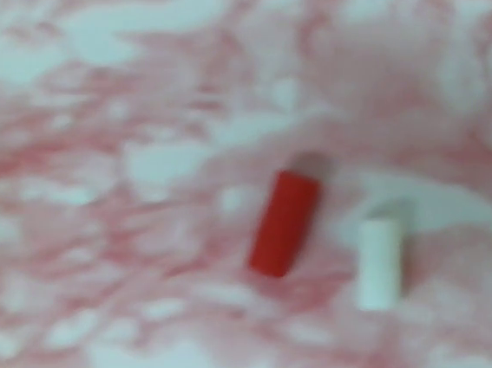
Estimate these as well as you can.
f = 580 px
- To get the white cap at <382, 265> out of the picture by the longest sideways route, do I slide it right or left?
= left
- Turn this photo 90° to the right: does the white cap at <382, 265> end up above or below the red cap at <287, 222>?
= below
